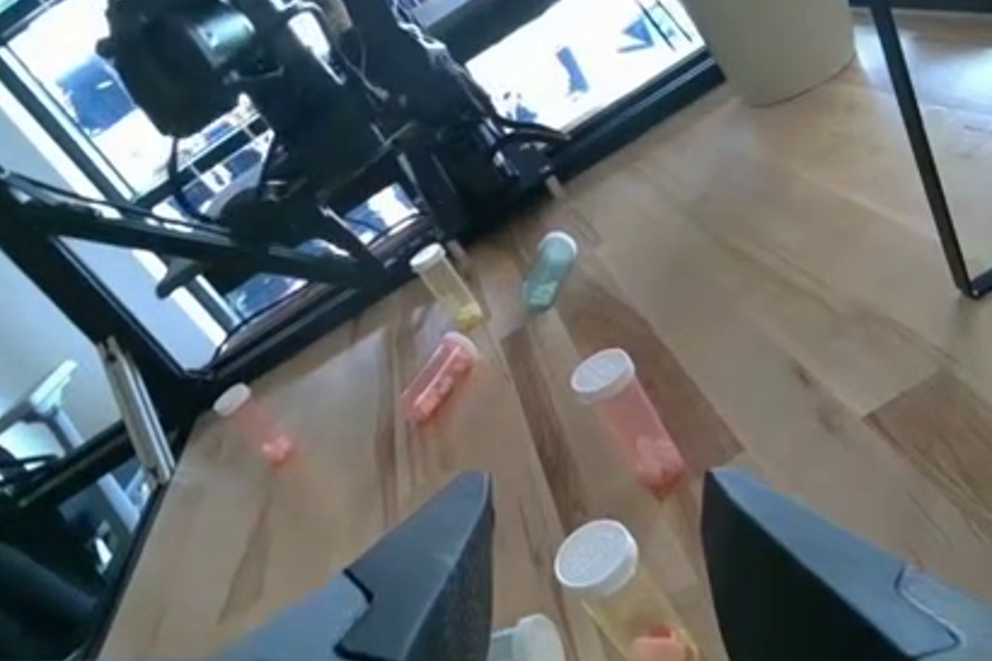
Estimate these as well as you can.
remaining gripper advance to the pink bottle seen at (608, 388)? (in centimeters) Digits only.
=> 20.3
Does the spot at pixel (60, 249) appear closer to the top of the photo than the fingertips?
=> yes
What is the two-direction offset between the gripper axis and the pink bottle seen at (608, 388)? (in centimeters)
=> 1.8 to the right, then 6.6 down
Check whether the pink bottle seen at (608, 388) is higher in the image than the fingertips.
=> yes
